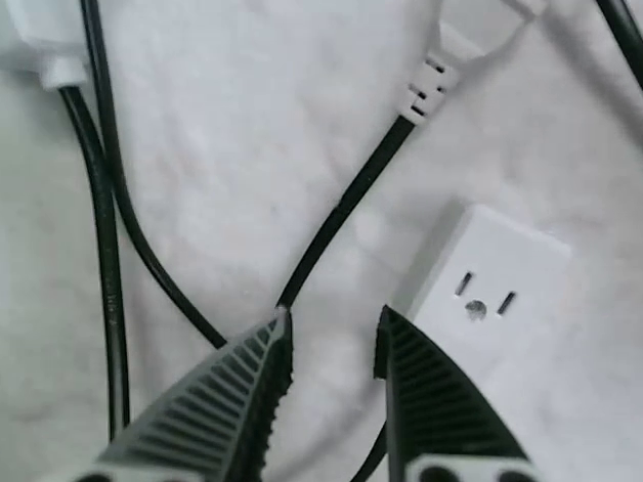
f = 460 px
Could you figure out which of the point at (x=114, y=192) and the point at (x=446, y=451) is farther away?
the point at (x=114, y=192)
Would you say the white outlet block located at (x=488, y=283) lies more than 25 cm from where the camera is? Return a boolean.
false
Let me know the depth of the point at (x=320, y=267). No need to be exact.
14 cm
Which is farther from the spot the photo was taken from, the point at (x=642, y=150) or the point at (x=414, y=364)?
the point at (x=642, y=150)
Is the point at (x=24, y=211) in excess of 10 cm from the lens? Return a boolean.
true
